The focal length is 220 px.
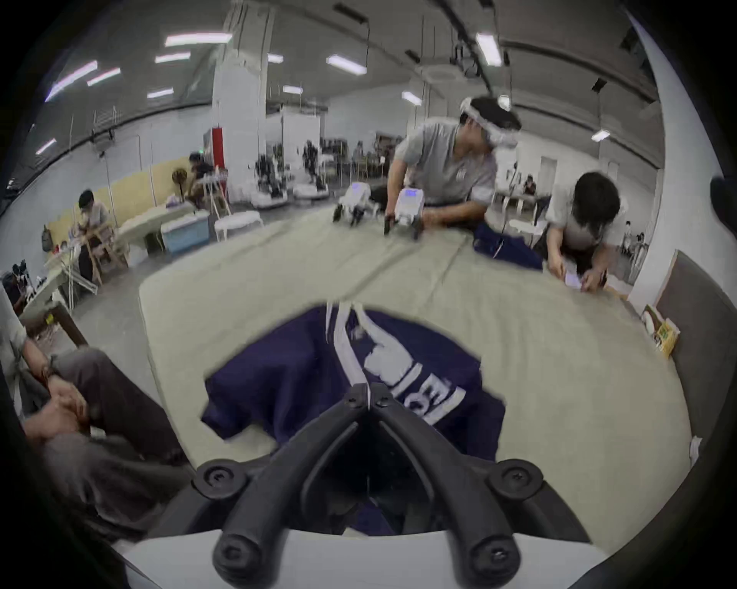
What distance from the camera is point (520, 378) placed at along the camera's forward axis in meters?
0.294

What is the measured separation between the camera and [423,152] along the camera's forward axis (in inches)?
35.18

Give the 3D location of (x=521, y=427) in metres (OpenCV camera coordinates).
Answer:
(0.220, 0.190, 0.225)

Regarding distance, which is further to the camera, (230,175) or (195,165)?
(230,175)

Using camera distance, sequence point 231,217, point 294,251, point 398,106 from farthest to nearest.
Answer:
point 398,106, point 231,217, point 294,251

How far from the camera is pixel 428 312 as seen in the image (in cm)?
43.8

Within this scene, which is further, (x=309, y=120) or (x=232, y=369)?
(x=309, y=120)

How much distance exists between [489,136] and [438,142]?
264 mm

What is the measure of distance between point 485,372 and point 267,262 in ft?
2.017

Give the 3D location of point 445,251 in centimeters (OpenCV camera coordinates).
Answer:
(26.0, -15.0, 71.0)

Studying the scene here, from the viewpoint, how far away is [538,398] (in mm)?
257

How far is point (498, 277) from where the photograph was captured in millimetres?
579

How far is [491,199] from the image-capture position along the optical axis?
2.860ft

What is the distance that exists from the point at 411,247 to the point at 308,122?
5.288 metres

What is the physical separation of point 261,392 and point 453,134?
1.123 m

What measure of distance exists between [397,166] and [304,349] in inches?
40.63

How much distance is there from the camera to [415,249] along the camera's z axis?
0.712m

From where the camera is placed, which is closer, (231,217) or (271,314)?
(271,314)

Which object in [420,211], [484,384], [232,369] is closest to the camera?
[232,369]

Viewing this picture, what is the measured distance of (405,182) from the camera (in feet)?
3.582

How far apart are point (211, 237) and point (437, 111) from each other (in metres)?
9.348

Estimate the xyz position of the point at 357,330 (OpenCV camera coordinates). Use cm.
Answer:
(-1.3, 3.9, 24.1)

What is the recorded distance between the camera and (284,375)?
18.1cm
